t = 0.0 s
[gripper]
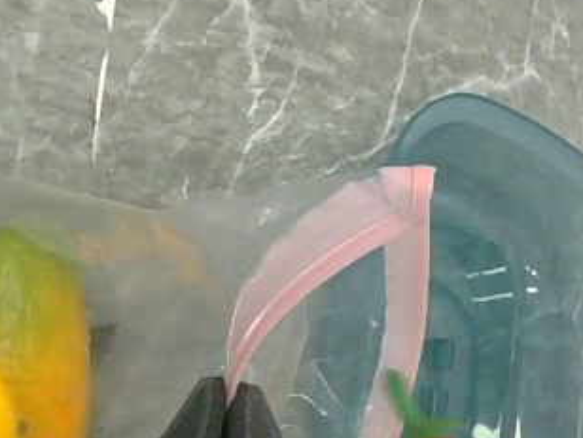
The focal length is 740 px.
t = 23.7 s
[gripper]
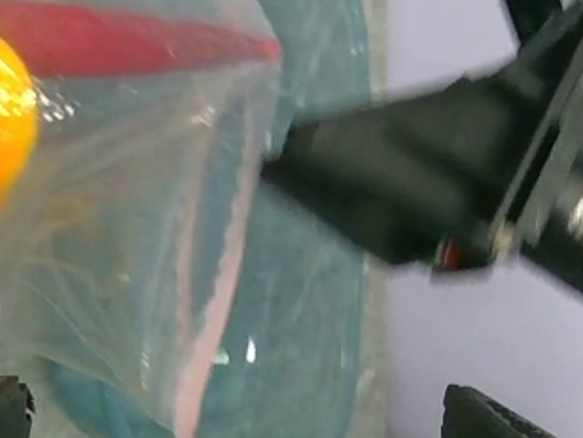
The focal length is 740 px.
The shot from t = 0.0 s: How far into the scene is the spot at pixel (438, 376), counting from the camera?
Roughly 497 millimeters.
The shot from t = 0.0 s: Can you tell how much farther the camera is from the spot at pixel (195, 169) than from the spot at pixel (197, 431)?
Roughly 302 millimeters.
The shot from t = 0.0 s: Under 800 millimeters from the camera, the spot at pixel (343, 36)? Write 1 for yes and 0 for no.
1
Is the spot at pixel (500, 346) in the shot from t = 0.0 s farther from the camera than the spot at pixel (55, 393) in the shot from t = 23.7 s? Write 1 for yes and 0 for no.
1
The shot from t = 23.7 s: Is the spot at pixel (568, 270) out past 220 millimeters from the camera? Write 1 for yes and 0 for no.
1
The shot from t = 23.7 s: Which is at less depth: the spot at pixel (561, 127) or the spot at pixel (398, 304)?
The spot at pixel (561, 127).
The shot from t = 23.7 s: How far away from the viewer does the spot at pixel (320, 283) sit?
Roughly 641 millimeters.
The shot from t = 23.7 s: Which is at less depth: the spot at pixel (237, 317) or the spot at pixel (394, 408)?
The spot at pixel (237, 317).
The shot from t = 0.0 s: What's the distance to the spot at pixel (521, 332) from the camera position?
Roughly 559 millimeters.
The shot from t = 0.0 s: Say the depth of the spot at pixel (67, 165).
Roughly 368 millimeters.
